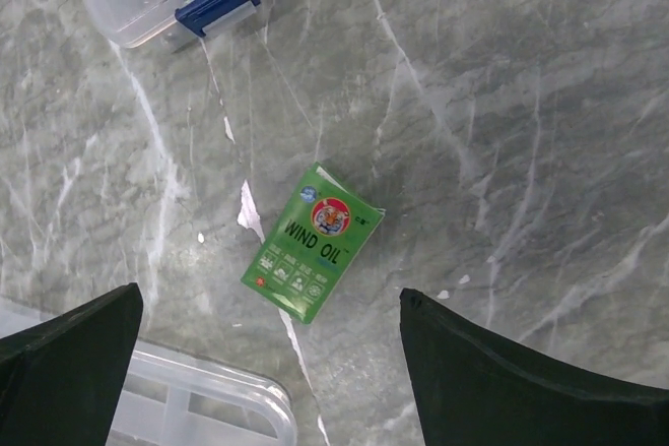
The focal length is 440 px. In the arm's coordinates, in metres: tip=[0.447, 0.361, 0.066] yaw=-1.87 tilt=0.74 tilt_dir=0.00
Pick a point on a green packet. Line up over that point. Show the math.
Green packet: pixel (328, 223)
Going straight down, the gripper lands at: (291, 274)
Gap right in the picture ≈ 0.014 m
Gap up in the picture ≈ 0.021 m
Picture right, in the arm's axes = (cos(yaw), sin(yaw)) = (cos(-1.87), sin(-1.87)) = (-0.295, -0.956)
Picture up, in the arm's axes = (-sin(yaw), cos(yaw)) = (0.956, -0.295)
Move = gap right * picture right + gap up * picture up = 0.014 * (-0.295, -0.956) + 0.021 * (0.956, -0.295) = (0.016, -0.020) m
New position = tip + move = (0.447, 0.361) + (0.016, -0.020) = (0.463, 0.341) m
Length of the move = sqrt(0.016^2 + (-0.020)^2) = 0.026 m
Lined up before moving (within 0.02 m)? 0.026 >= 0.02, so no
